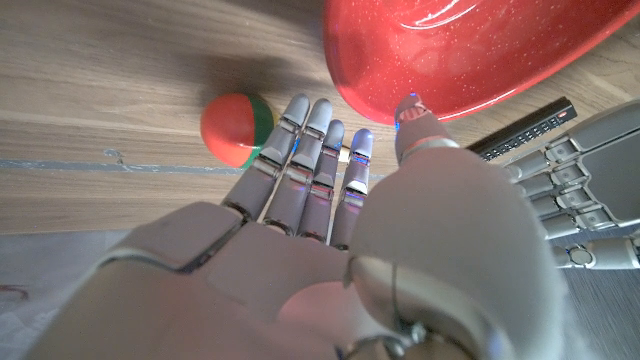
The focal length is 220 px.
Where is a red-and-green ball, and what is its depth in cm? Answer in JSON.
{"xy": [236, 120], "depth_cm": 16.2}
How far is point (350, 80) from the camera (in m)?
0.133
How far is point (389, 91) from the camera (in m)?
0.172
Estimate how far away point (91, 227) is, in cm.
40.4
